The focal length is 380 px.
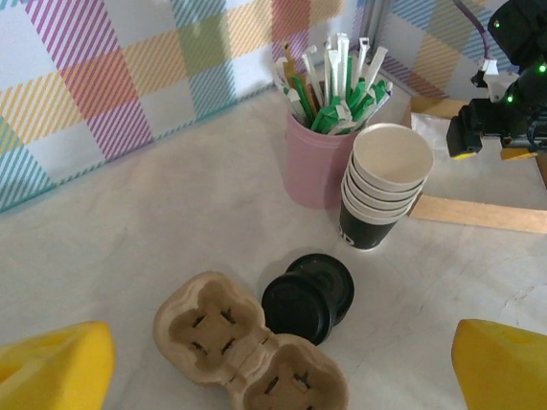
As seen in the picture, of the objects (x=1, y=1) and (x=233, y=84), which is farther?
(x=233, y=84)

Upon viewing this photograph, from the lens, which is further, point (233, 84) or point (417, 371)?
point (233, 84)

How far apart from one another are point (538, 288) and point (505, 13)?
35.7 centimetres

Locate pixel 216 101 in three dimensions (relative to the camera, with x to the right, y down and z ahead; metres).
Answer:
(-0.105, -0.194, 0.699)

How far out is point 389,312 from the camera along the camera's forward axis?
1.589 ft

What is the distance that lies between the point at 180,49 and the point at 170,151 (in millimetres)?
165

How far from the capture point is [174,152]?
2.085 feet

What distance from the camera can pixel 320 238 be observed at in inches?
21.45

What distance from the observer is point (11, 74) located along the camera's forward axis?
1.527 ft

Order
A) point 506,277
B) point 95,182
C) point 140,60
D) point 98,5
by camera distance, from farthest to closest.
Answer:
point 95,182
point 140,60
point 506,277
point 98,5

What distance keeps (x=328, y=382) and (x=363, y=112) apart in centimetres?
29.0

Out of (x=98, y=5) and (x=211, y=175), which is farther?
(x=211, y=175)

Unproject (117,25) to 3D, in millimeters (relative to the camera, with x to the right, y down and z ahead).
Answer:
(-209, -241, 500)

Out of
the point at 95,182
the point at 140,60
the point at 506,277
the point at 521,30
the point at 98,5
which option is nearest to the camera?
the point at 521,30

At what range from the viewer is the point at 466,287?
50.4cm

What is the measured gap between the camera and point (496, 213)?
21.03 inches

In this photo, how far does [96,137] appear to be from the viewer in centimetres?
59.8

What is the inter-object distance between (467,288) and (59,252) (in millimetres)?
564

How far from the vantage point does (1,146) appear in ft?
1.697

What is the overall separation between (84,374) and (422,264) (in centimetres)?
50.8

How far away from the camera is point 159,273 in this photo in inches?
20.18

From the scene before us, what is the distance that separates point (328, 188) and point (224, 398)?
29.5 cm

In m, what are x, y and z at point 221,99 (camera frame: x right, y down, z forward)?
(-0.096, -0.198, 0.702)
